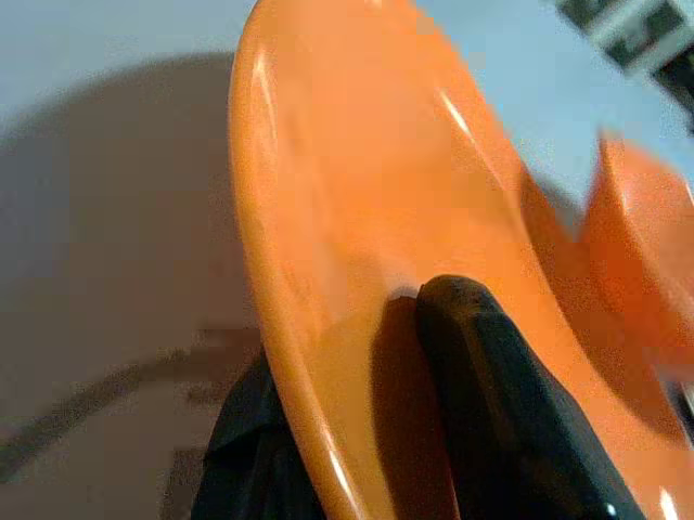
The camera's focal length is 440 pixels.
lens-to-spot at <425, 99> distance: 17.3 centimeters
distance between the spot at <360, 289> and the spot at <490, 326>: 2.9 centimeters
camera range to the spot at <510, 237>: 17.8 centimeters
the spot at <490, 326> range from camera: 7.1 centimeters
